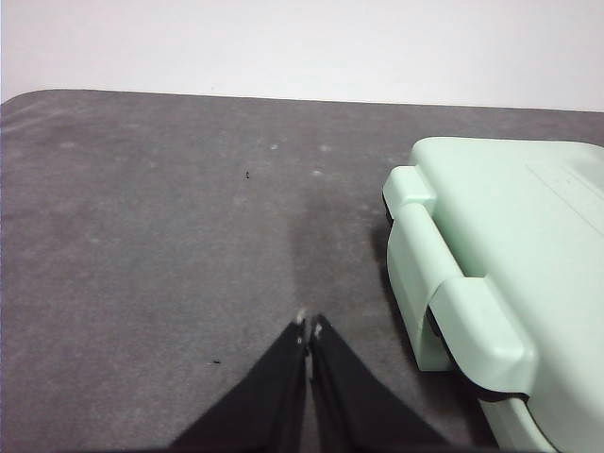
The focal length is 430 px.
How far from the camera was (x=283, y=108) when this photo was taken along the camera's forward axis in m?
0.651

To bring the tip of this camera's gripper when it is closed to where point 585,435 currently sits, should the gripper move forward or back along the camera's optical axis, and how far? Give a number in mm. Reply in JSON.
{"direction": "forward", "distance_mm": 26}

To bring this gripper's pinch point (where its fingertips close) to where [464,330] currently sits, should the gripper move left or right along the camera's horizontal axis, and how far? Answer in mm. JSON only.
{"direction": "right", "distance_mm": 66}

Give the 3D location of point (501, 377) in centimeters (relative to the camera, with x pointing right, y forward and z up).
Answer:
(7.7, 17.3, -6.1)

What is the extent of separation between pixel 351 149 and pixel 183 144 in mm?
202

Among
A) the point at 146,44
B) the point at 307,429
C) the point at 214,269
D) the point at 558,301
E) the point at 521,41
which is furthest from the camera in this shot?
the point at 521,41

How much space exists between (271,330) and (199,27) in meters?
0.504

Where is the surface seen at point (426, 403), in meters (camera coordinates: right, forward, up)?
(0.064, 0.236, -0.097)

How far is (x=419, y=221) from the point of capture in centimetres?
26.0

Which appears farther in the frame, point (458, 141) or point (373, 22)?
point (373, 22)

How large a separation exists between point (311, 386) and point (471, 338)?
10.1 centimetres

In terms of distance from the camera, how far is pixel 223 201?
0.404 metres

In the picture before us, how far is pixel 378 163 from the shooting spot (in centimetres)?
50.0

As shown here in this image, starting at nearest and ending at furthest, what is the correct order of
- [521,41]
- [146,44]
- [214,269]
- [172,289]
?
[172,289]
[214,269]
[146,44]
[521,41]

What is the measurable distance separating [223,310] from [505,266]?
174mm

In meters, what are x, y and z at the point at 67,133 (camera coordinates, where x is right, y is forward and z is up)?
(-0.286, 0.510, 0.111)

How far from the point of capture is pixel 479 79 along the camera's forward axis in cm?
69.5

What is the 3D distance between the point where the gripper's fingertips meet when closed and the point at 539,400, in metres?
0.105

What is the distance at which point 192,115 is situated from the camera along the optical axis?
0.595m

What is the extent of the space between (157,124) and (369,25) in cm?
33.7

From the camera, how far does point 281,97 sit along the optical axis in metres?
0.681

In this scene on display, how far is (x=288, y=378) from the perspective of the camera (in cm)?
8.5

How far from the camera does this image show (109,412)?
0.220 m

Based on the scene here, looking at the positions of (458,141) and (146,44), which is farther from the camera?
(146,44)

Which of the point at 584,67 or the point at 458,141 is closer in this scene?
the point at 458,141

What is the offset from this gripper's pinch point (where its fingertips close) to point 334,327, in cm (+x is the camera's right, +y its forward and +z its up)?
(1.6, 15.7, -3.6)

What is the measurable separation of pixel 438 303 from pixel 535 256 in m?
0.053
